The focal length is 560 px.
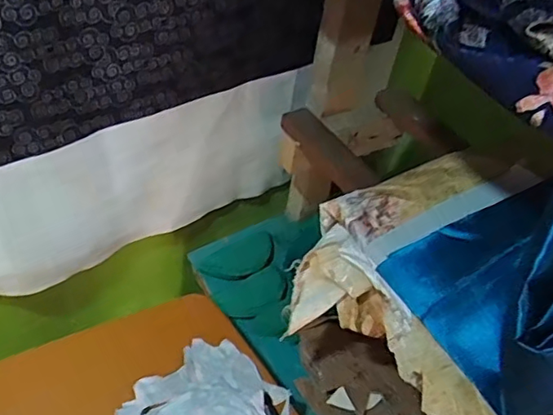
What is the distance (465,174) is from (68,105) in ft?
1.420

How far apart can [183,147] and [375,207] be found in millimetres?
326

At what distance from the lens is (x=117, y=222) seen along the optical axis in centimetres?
78.1

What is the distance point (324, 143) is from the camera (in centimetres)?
72.2

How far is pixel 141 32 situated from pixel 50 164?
0.198 m

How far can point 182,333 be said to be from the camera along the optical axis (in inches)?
26.48

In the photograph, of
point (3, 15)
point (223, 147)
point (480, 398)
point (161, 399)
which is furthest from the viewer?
point (223, 147)

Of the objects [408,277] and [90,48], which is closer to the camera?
[408,277]

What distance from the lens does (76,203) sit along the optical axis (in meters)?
0.731

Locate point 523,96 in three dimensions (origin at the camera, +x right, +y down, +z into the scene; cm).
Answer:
(15.3, -6.8, 38.4)

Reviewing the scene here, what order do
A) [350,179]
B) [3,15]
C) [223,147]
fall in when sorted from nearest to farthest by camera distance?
[3,15] → [350,179] → [223,147]

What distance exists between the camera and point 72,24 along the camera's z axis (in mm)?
580

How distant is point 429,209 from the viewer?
1.852 feet

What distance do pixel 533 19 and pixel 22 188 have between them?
0.583m

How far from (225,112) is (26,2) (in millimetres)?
319

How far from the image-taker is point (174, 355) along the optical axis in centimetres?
64.7

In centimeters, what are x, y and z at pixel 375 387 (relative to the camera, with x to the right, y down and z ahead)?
(12.9, 23.8, 74.0)

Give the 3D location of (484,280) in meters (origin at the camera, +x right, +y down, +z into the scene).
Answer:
(0.172, 0.062, 0.489)

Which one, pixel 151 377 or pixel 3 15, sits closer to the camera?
pixel 3 15

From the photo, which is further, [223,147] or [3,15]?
[223,147]

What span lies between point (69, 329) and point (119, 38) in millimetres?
544

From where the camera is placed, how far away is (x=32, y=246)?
74.9cm

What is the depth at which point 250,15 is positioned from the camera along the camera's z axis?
744 millimetres
